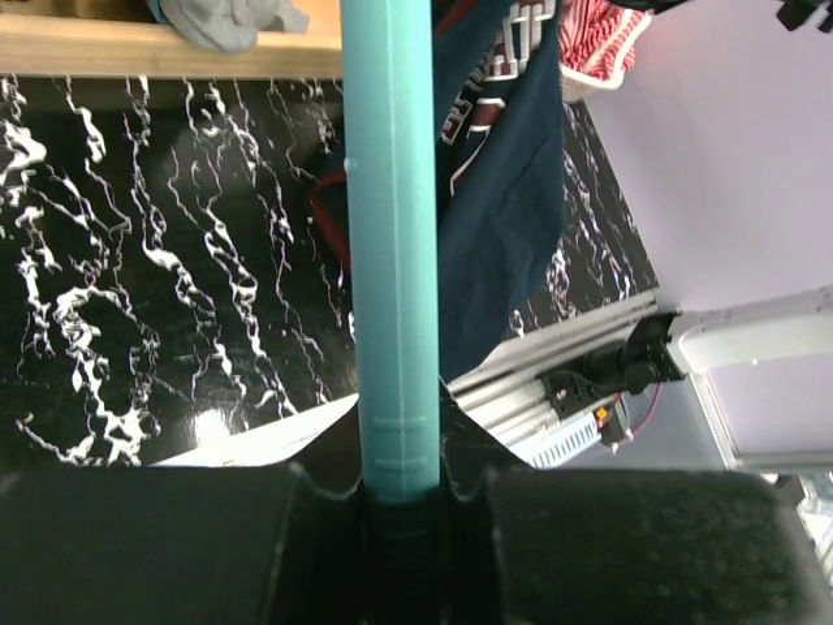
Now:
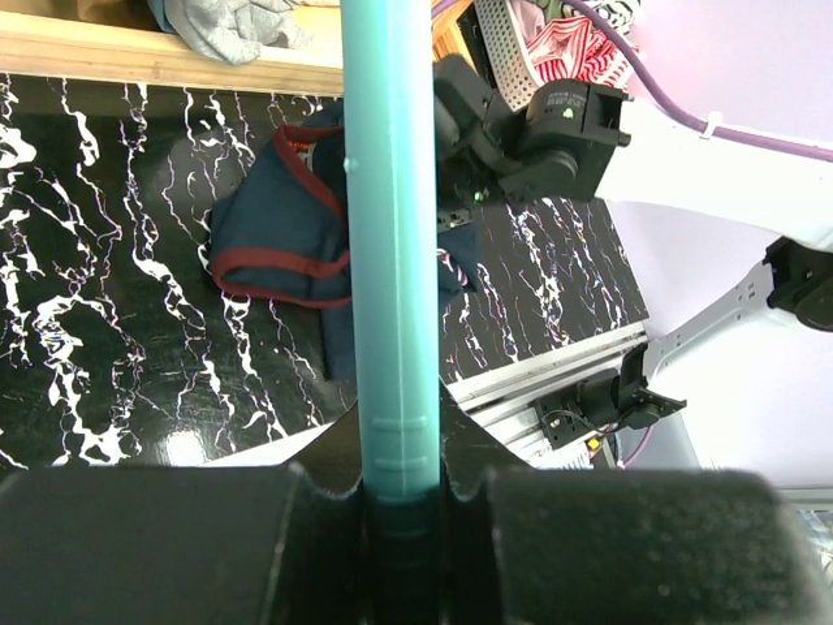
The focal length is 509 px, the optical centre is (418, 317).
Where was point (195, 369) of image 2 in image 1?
[208, 352]
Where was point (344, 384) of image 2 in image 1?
[351, 363]
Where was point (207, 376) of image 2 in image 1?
[219, 359]
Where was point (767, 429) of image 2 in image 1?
[779, 394]
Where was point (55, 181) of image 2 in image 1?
[65, 177]
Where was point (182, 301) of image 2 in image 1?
[192, 288]
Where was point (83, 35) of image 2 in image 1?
[83, 32]
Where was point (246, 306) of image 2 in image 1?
[254, 290]
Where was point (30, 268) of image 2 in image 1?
[48, 262]
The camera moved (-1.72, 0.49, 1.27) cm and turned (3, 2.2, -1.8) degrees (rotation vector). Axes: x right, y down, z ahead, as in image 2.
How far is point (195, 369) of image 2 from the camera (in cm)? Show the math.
Match in image 1: (208, 352)
Lens distortion: small
Without the rotation = (208, 352) rotated by (-3, -2.2, 1.8) degrees = (182, 373)
Parallax in x = 182 - 195 = -13 px
Pixels from centre = 182 - 418 = -236 px
Depth = (focal length × move right - pixels from centre × move ahead) / parallax = (509 × (-1.72) - (-236) × 1.27) / (-13) = (-875.48 - (-299.72)) / (-13) = -575.76 / (-13) = 44.3 cm
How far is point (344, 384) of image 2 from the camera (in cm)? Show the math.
Match in image 1: (351, 363)
Lens distortion: small
Without the rotation = (351, 363) rotated by (-3, -2.2, 1.8) degrees = (329, 388)
Parallax in x = 329 - 344 = -15 px
Pixels from centre = 329 - 418 = -89 px
Depth = (focal length × move right - pixels from centre × move ahead) / parallax = (509 × (-1.72) - (-89) × 1.27) / (-15) = (-875.48 - (-113.03)) / (-15) = -762.45 / (-15) = 50.8 cm
